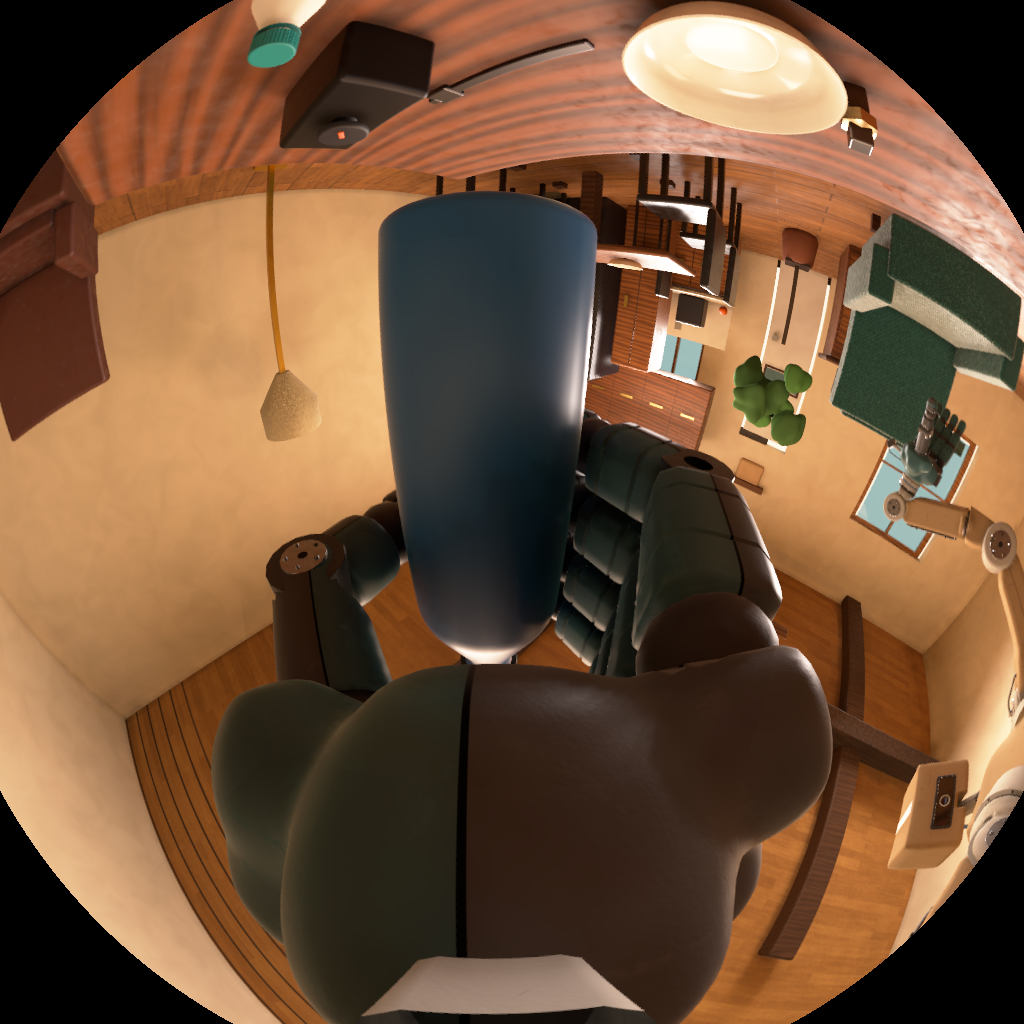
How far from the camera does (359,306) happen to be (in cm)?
275.7

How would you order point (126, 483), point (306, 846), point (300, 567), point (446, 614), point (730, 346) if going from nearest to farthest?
point (306, 846)
point (300, 567)
point (446, 614)
point (126, 483)
point (730, 346)

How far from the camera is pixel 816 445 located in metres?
3.405

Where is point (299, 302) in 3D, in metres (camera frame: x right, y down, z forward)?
(-1.852, -1.826, 2.290)

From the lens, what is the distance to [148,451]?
1723 millimetres

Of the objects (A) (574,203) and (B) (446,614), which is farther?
(A) (574,203)

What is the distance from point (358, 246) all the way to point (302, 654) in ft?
12.094

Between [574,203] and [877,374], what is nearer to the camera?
[877,374]

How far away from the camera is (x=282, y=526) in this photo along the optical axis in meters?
3.114

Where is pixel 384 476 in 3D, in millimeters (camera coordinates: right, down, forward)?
(-1511, -421, 3967)

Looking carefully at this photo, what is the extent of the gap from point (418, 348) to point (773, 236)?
13.722ft

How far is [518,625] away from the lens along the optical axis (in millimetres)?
127

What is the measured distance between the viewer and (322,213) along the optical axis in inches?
76.93

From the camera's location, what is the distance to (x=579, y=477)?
0.483ft

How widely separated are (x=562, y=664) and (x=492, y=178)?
15.450ft

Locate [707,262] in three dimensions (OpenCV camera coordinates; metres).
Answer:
(0.963, -1.230, 1.235)

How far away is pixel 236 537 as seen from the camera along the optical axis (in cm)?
270.7

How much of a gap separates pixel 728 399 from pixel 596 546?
5171 millimetres

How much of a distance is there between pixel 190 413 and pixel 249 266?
129.2 cm

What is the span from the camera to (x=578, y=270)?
0.071m

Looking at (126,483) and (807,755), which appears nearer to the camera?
(807,755)

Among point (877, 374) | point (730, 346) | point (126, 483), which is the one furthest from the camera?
point (730, 346)

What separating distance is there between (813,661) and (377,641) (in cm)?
527.6
